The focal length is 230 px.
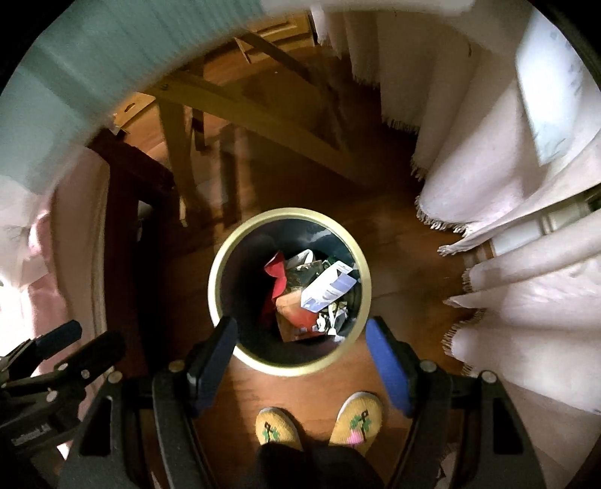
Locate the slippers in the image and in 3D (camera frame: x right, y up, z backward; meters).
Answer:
(355,421), at (0.121, -0.366, -0.415)

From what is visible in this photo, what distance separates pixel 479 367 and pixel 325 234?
0.357m

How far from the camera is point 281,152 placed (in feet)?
2.083

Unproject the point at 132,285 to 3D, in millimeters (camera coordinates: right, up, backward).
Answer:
(-487, -76, -530)

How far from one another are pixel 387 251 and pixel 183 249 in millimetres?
591

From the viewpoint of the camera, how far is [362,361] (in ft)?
1.611

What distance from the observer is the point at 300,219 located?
1.118ft

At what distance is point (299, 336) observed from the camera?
1.461 feet

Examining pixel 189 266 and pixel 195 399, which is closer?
pixel 195 399

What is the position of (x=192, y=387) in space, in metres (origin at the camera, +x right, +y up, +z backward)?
(-0.039, -0.046, -0.067)

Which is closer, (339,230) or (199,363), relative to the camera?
(199,363)

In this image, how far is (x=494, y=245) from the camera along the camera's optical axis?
383mm

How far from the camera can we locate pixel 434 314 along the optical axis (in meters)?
0.461

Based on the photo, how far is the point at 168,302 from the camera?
0.640m

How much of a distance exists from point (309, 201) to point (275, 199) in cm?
9.8

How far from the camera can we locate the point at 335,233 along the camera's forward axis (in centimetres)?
31.7

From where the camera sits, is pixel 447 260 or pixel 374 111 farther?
pixel 374 111

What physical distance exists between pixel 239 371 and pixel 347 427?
31.7 cm
